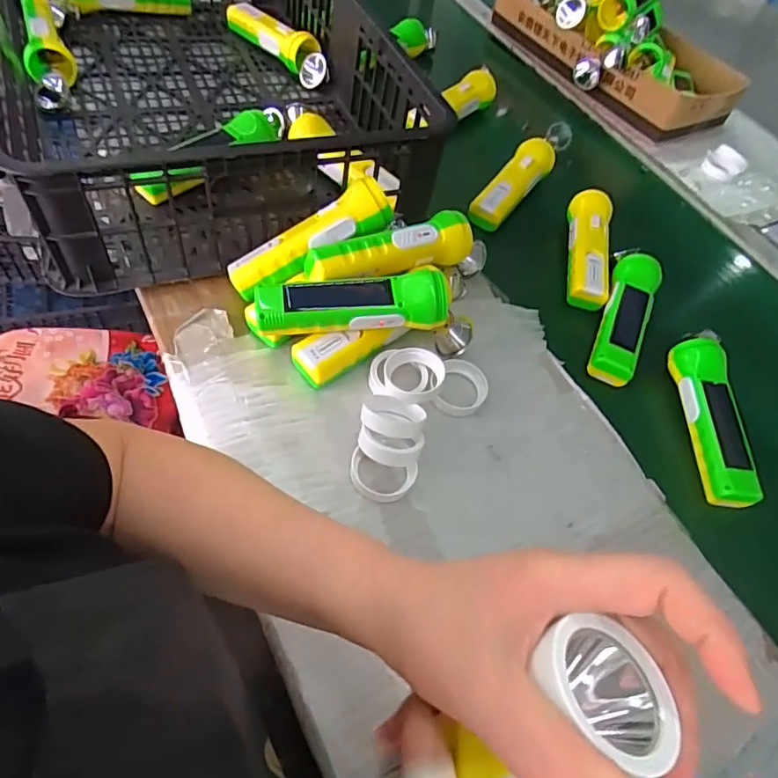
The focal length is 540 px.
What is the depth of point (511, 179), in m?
0.621
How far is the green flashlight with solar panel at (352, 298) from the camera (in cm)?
46.2
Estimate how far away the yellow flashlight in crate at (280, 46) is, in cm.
74.1
